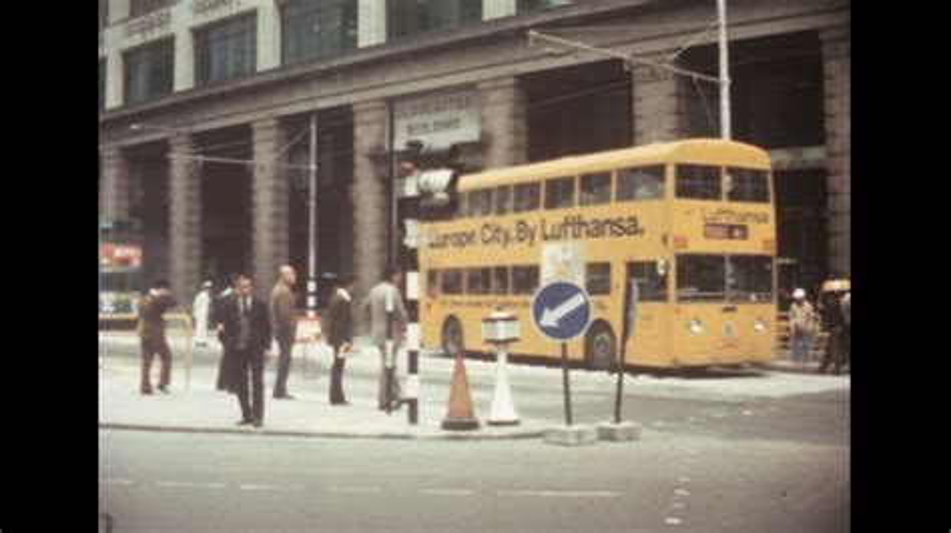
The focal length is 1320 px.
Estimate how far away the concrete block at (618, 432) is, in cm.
1096.1
